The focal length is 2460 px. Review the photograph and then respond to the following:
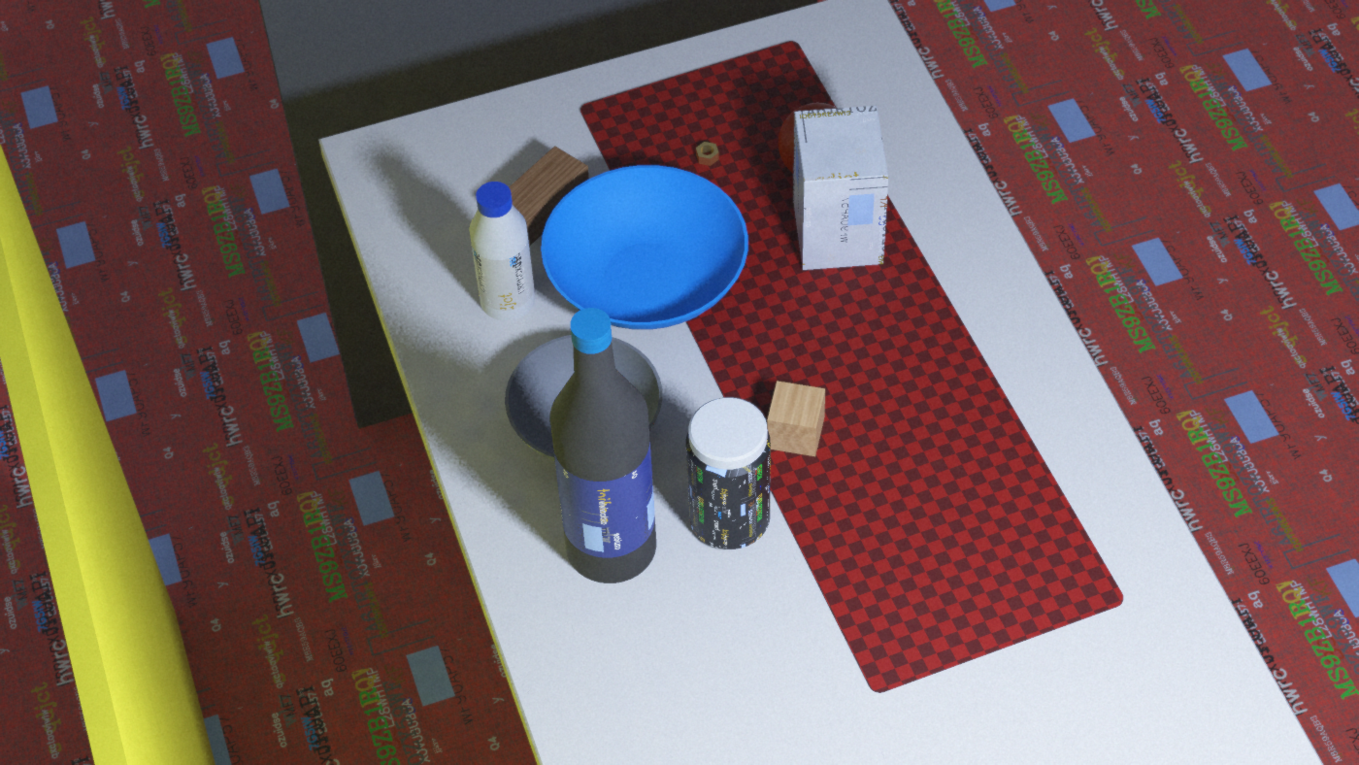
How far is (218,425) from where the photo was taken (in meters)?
3.02

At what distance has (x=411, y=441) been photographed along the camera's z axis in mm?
3002

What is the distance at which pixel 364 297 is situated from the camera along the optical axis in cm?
282.7

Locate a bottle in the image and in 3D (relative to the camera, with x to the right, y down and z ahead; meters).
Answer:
(603,460), at (-0.058, 0.060, 1.883)

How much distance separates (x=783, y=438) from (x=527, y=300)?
27.4cm

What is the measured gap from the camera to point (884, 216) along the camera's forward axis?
7.093 feet

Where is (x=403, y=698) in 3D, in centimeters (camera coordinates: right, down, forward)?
(-31.3, 35.9, 279.0)

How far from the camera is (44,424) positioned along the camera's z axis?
69.51 inches

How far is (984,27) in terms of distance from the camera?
11.117ft

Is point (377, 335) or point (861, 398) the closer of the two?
point (861, 398)

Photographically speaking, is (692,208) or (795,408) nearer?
(795,408)

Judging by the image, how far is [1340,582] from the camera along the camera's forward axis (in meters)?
2.85

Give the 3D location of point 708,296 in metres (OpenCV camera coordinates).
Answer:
(0.025, -0.076, 2.179)

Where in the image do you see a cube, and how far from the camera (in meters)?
(796,417), 2.067 meters

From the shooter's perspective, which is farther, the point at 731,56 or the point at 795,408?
the point at 731,56

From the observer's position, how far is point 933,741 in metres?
1.93

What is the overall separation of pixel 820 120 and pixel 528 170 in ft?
0.92

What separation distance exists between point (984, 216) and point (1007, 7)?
1.23 meters

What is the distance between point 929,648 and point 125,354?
1452 millimetres
